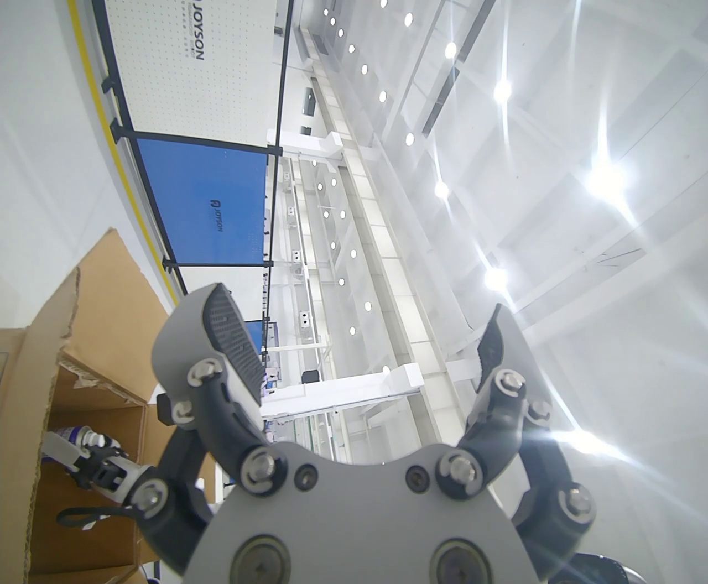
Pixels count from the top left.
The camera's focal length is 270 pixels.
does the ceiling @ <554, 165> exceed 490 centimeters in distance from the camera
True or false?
false
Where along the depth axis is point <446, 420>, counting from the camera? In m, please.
About 4.562 meters from the camera.
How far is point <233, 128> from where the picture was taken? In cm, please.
That's 190.4 centimeters.
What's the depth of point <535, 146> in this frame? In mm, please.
Approximately 3552 millimeters.
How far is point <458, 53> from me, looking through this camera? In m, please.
4.257 meters.
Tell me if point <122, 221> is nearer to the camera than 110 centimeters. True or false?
false
